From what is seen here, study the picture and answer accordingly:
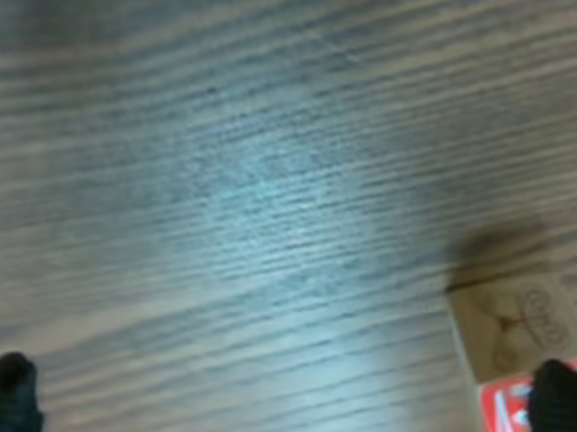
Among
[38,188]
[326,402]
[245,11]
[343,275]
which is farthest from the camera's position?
[326,402]

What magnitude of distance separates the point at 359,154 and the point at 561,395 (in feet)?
0.214

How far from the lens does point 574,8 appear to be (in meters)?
0.113

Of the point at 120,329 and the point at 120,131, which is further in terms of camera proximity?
the point at 120,329

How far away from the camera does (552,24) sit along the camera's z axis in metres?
0.114

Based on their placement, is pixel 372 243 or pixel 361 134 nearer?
pixel 361 134

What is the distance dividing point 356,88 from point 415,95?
13mm

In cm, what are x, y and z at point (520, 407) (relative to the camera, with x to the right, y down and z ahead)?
(5.4, 4.5, 13.7)

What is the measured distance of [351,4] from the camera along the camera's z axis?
11.0 cm

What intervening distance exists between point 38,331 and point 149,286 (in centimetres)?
3.5

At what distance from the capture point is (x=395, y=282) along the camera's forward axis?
158mm

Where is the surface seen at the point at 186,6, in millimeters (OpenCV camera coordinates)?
(-19, -40, 108)

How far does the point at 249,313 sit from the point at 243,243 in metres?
0.025

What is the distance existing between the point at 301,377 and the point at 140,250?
0.068 metres

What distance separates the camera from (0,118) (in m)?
0.120

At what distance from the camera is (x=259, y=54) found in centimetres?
11.5

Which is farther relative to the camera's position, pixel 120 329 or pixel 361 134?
pixel 120 329

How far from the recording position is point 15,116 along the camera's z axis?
0.394ft

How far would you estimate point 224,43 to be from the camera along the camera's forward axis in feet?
0.371

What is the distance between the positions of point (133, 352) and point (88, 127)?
7.4 cm

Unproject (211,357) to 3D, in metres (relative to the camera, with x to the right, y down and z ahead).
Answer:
(-0.022, 0.041, 0.172)

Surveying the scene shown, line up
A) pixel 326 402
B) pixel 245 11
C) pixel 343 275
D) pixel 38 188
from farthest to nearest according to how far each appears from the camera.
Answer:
pixel 326 402 → pixel 343 275 → pixel 38 188 → pixel 245 11

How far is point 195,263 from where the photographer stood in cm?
14.9
